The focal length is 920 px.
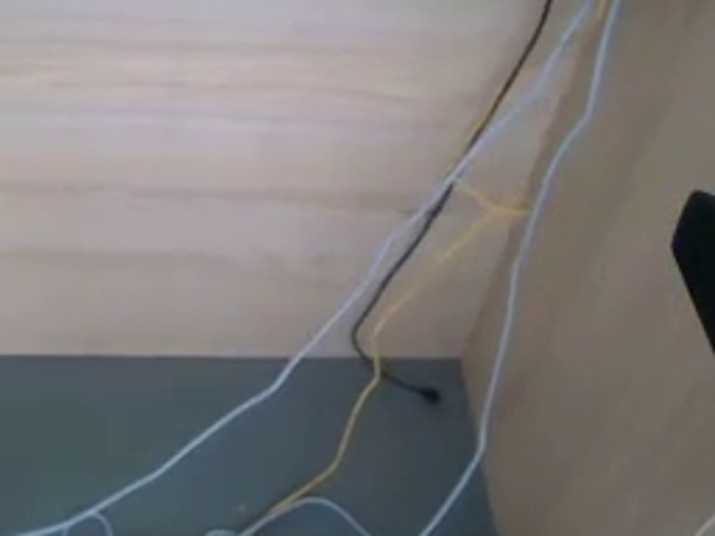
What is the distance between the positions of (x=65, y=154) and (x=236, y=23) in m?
0.244

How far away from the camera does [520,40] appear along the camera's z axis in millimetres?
939

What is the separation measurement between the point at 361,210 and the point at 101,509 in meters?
0.473

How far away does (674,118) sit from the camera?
2.613 ft

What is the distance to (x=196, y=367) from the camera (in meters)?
1.247

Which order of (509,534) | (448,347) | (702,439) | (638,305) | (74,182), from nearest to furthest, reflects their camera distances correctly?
(702,439), (638,305), (74,182), (509,534), (448,347)

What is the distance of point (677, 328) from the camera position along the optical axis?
792 millimetres

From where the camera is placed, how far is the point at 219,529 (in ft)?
3.658

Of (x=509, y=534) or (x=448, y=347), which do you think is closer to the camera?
(x=509, y=534)

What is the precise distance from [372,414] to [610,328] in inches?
16.80

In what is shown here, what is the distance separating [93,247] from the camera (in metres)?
1.087

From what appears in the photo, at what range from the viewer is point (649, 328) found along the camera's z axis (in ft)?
2.739

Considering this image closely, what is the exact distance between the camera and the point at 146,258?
1.113m

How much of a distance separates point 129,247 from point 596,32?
1.851 feet

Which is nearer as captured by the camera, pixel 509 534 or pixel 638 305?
pixel 638 305

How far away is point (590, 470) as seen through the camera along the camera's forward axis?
933mm

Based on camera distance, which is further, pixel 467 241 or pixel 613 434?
pixel 467 241

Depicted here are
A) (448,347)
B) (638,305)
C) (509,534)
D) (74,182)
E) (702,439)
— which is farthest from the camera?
(448,347)

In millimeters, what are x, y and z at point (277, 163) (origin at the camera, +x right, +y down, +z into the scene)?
(-88, -114, 1024)

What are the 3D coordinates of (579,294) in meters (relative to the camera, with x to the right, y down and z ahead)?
(0.219, 0.027, 0.961)

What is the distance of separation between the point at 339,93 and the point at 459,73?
0.122m

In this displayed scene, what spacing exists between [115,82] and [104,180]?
0.441ft

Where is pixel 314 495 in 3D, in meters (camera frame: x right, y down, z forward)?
(-0.055, 0.281, 1.157)
